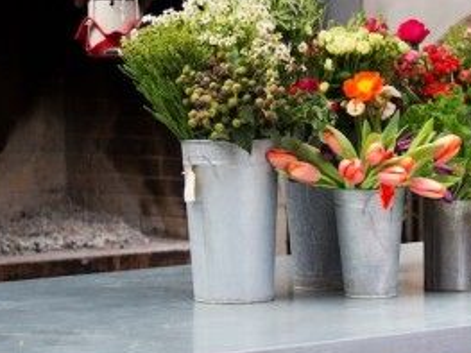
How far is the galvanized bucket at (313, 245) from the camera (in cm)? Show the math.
Edges: (308, 186), (319, 295)
Actual size ≈ 22.6 cm
Apparent size = √((319 - 308)² + (295 - 186)²) = 110 px
Focal length ≈ 2120 px
Depth = focal length × actual size / apparent size = 2120 × 22.6 / 110 = 435.6 cm
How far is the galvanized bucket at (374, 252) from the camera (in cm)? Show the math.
Edges: (369, 191), (369, 301)
Actual size ≈ 22.3 cm
Apparent size = 301 - 191 = 110 px
Depth = focal length × actual size / apparent size = 2120 × 22.3 / 110 = 429.8 cm
